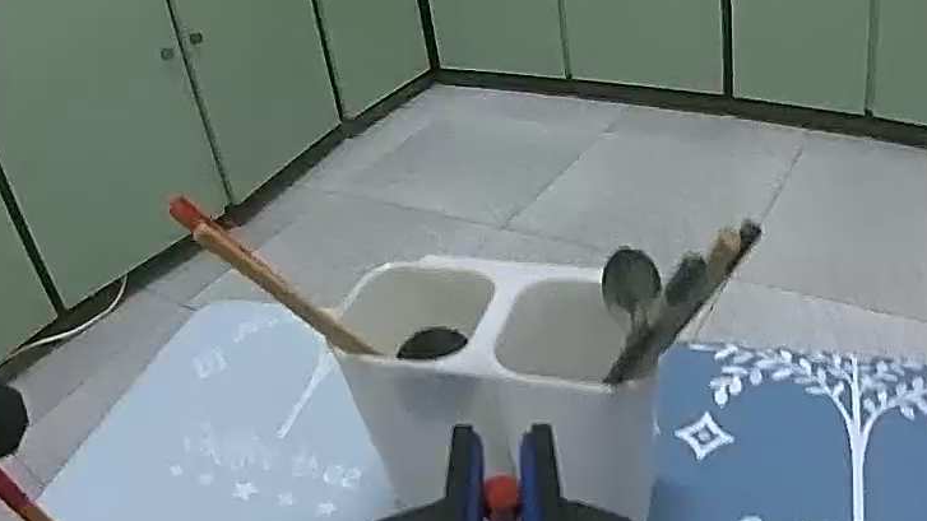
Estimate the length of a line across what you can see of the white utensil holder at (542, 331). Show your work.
Actual size ≈ 14.1 cm
Edges: (344, 374), (653, 399)
Size in the image = √((653 − 344)² + (399 − 374)²) = 310 px
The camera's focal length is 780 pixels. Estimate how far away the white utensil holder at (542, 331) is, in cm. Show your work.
Distance from the camera = focal length × actual size / size in the image = 780 × 14.1 / 310 = 35.5 cm
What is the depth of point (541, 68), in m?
2.211
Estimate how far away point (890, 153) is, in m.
1.693
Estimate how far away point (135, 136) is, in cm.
154.4
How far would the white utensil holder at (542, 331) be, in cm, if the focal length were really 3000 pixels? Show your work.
Distance from the camera = focal length × actual size / size in the image = 3000 × 14.1 / 310 = 136.5 cm
